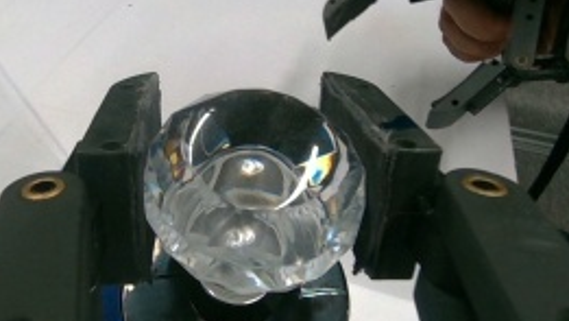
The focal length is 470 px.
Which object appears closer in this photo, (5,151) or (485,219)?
(485,219)

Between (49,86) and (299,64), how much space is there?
0.658 feet

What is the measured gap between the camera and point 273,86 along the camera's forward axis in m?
0.367

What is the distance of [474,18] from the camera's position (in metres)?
0.293

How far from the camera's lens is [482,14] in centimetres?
29.0

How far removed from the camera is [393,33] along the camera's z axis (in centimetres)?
43.1

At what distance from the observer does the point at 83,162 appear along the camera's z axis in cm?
7.5

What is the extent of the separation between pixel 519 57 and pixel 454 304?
19.7 cm

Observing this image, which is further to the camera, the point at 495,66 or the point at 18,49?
the point at 18,49

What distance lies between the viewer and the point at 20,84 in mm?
345

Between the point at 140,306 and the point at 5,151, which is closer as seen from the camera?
the point at 140,306

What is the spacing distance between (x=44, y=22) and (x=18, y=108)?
196 millimetres

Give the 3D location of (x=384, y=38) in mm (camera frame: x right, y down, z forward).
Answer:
(85, -107, 424)

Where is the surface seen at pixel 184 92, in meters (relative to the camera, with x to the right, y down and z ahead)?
(-0.077, -0.052, 0.353)

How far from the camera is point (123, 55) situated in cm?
37.9

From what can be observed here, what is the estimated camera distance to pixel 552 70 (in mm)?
245

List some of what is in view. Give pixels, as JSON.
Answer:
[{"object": "stamp", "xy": [249, 195]}]

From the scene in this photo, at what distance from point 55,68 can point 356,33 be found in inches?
10.17
